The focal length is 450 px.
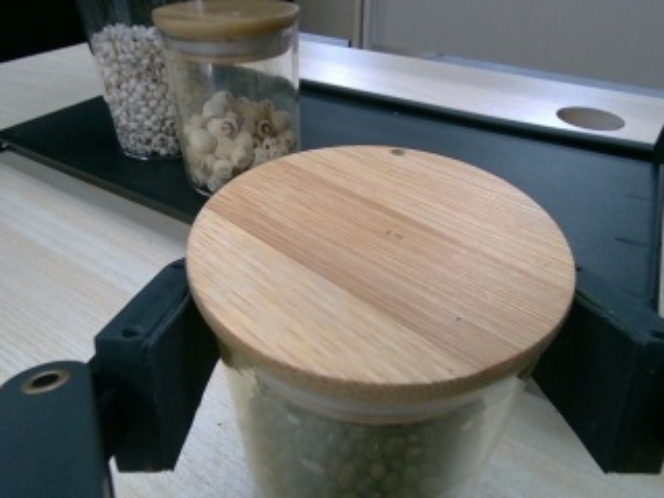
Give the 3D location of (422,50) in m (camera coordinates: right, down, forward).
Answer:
(0.318, -0.700, 1.591)

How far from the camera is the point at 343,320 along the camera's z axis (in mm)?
67

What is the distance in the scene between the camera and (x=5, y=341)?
18.6 cm

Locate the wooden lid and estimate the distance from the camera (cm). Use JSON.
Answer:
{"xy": [384, 266], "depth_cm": 7.6}

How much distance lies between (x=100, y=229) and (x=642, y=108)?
445 millimetres

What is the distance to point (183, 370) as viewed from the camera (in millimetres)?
78

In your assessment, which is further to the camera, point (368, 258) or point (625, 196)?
point (625, 196)

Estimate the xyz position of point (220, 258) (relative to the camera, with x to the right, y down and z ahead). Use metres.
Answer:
(-0.019, 0.002, 0.078)

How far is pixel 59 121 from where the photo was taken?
0.35m

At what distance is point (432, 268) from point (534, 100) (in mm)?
396

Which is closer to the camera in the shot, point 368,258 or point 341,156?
point 368,258

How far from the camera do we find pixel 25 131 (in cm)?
33.5

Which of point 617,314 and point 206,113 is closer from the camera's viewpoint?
point 617,314

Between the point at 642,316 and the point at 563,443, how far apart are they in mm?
99

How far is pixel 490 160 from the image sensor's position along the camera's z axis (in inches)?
12.17

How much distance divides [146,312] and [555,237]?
0.241 feet

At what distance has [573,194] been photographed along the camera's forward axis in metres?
0.28

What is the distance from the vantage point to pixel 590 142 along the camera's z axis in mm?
320
